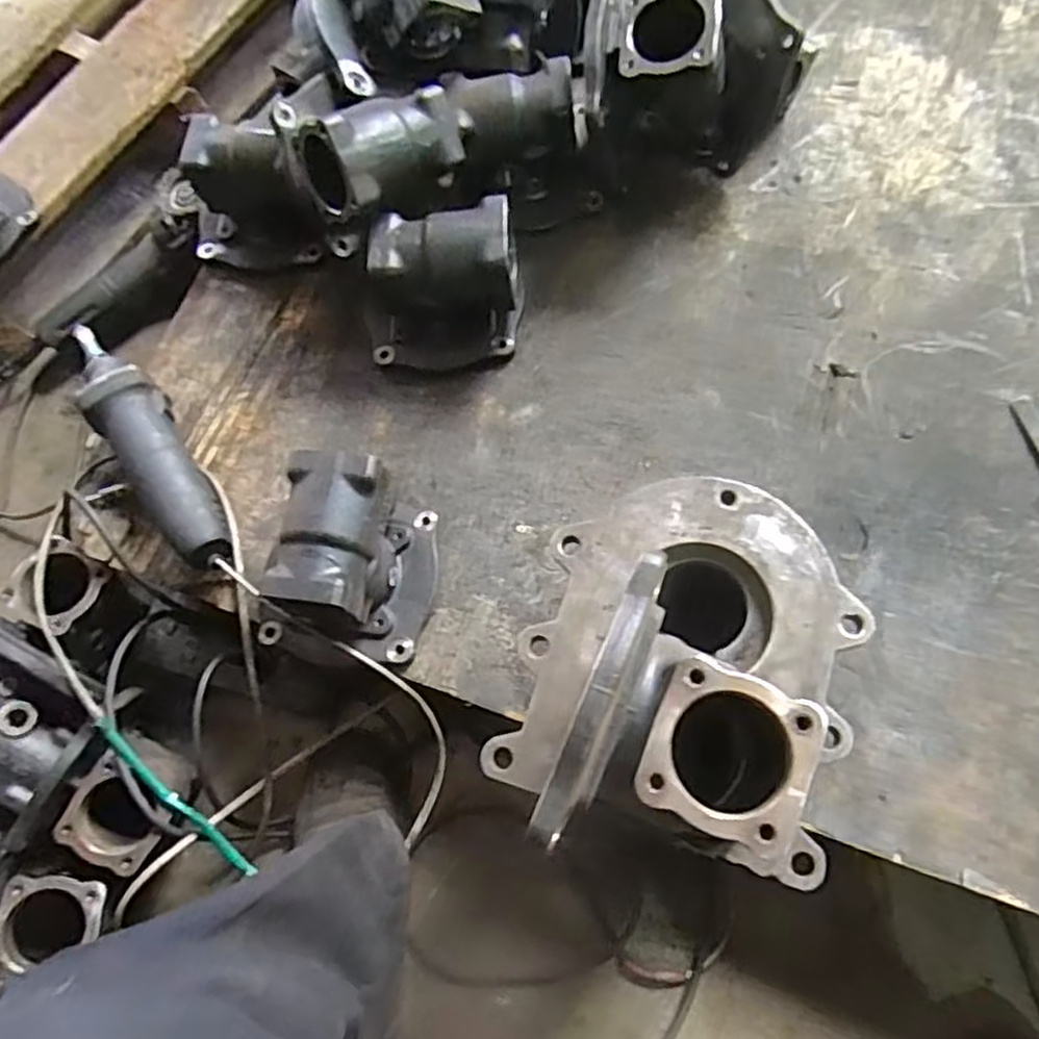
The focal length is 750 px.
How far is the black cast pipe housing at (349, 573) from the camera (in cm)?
61.6
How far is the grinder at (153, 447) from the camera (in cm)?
69.2
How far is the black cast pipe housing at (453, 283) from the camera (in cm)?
69.1
